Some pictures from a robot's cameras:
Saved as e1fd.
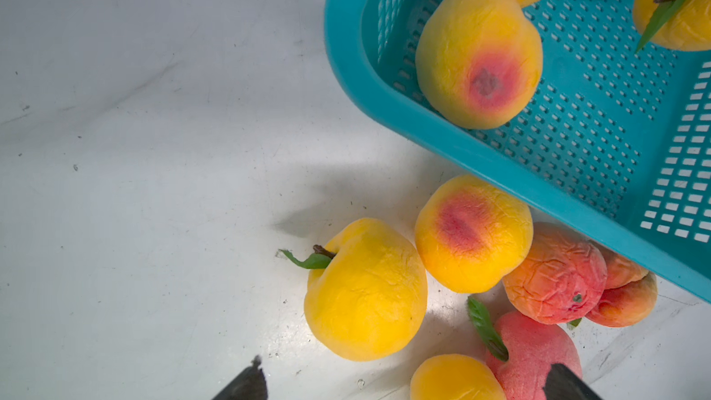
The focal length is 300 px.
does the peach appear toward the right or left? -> right
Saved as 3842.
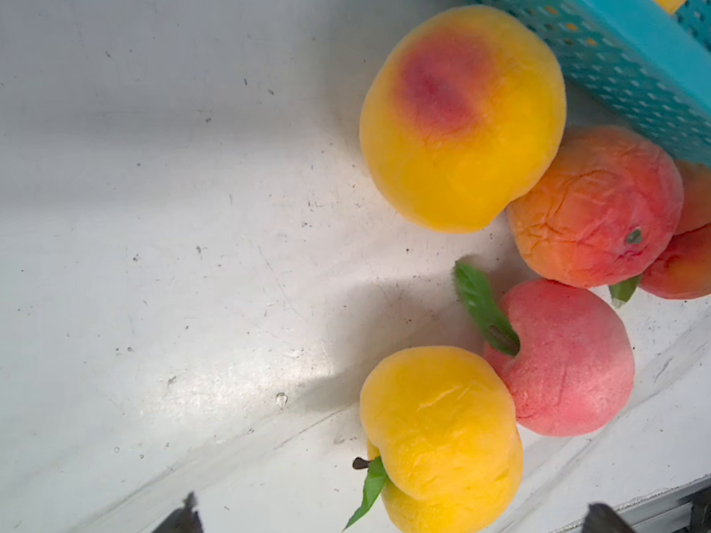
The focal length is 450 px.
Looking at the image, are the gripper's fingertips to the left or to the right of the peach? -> left
